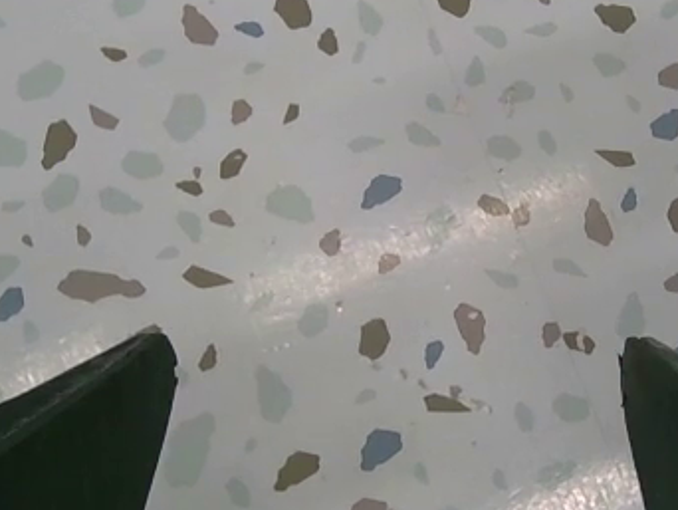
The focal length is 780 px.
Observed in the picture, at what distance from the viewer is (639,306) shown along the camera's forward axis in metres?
0.315

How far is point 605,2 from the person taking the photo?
344mm

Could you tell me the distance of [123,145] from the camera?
320 millimetres

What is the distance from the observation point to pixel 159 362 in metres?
0.148

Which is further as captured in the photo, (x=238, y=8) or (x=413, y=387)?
(x=238, y=8)

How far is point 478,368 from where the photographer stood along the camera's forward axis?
1.008ft

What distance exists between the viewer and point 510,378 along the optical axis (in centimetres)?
30.7

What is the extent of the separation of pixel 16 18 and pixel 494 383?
24.4 centimetres

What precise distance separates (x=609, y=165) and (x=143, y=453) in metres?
0.253

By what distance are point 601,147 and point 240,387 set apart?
0.183m

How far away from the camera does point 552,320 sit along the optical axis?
1.024 feet

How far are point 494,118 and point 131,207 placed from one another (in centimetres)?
15.4

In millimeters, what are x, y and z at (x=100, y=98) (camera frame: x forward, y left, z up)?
(323, 95, 63)

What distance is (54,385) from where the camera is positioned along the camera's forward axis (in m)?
0.120

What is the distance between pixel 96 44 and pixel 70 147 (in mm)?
45

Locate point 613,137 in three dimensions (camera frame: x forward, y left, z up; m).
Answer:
(0.330, -0.122, 0.052)

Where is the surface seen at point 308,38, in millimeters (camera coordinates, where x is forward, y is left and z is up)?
(333, 13, 93)

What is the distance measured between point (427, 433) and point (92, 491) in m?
0.199

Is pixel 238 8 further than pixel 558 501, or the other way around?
pixel 238 8

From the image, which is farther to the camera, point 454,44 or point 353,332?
point 454,44

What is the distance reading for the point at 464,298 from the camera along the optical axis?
0.313m
